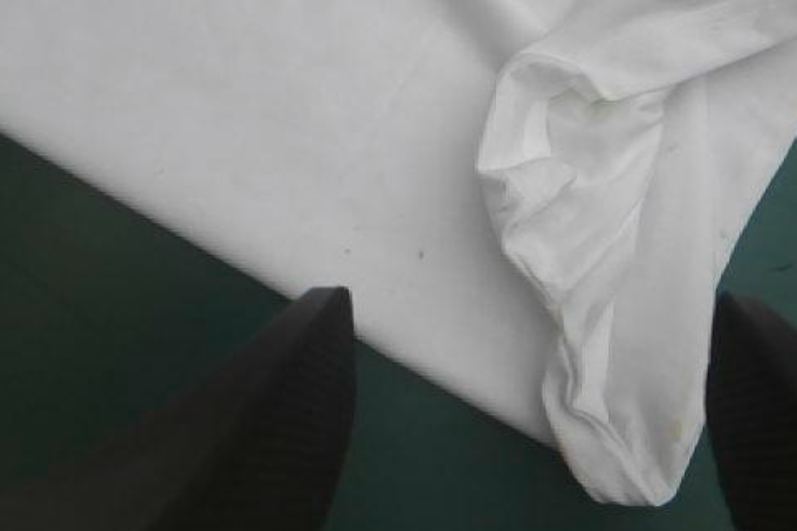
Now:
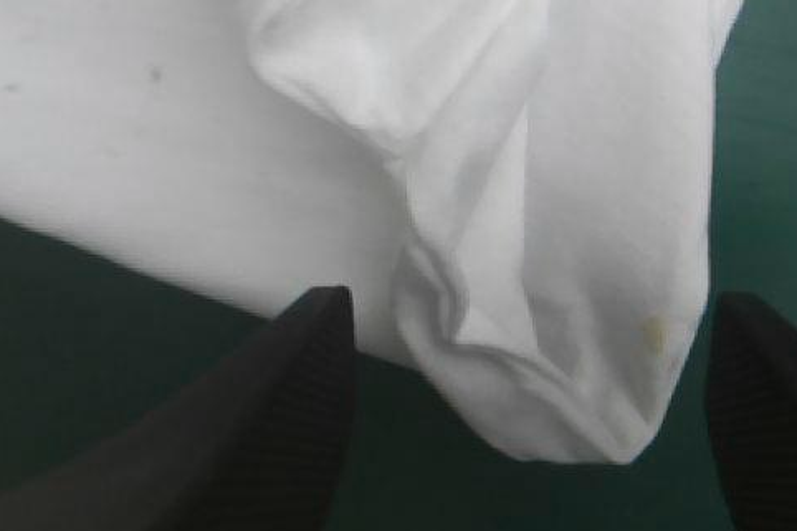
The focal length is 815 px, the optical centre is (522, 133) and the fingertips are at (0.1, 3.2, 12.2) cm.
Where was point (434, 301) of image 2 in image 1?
[564, 381]
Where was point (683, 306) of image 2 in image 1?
[693, 417]
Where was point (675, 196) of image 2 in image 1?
[692, 351]
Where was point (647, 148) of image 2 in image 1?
[677, 323]
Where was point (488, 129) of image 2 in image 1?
[603, 293]
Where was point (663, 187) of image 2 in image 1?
[686, 345]
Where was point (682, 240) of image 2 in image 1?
[694, 377]
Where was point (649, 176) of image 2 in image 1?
[676, 337]
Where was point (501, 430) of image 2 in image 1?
[588, 473]
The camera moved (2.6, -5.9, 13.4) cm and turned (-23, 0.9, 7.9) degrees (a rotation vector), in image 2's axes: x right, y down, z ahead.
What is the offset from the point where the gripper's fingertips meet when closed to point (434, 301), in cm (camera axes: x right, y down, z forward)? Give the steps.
Same point in image 1: (564, 381)
Lens distortion: small
With the camera's turn undone = (564, 381) rotated by (23, -0.9, -7.9) degrees = (560, 40)
Disparity in y = 40 − 301 = -261 px
Pixels from centre = 40 − 133 = -93 px
Depth = (focal length × move down − pixels from centre × move ahead) ÷ disparity = (815 × (-5.9) − (-93) × 13.4) ÷ (-261) = (-4808.5 − (-1246.2)) ÷ (-261) = -3562.3 ÷ (-261) = 13.6 cm
Right of the camera = (x − centre x) × depth ÷ focal length = (434 − 522) × 13.6 ÷ 815 = -1.5 cm
Down from the camera = (y − centre y) × depth ÷ focal length = (301 − 133) × 13.6 ÷ 815 = 2.8 cm
From the fingertips = (right, down, depth) − fingertips = (-1.5, 2.8, 13.6) − (0.1, 3.2, 12.2) = (-1.6, -0.4, 1.4) cm
Between the fingers? maybe
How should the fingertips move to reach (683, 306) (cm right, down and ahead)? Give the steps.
Same point in image 1: (693, 417)
Lens distortion: small
With the camera's turn undone = (693, 417) rotated by (23, -0.9, -7.9) degrees = (685, 56)
Disparity in y = 56 − 306 = -250 px
Pixels from centre = 56 − 133 = -77 px
Depth = (focal length × move down − pixels from centre × move ahead) ÷ disparity = (815 × (-5.9) − (-77) × 13.4) ÷ (-250) = (-4808.5 − (-1031.8)) ÷ (-250) = -3776.7 ÷ (-250) = 15.1 cm
Right of the camera = (x − centre x) × depth ÷ focal length = (683 − 522) × 15.1 ÷ 815 = 3.0 cm
Down from the camera = (y − centre y) × depth ÷ focal length = (306 − 133) × 15.1 ÷ 815 = 3.2 cm
From the fingertips = (right, down, depth) − fingertips = (3.0, 3.2, 15.1) − (0.1, 3.2, 12.2) = (2.9, 0.0, 2.9) cm
Between the fingers? no
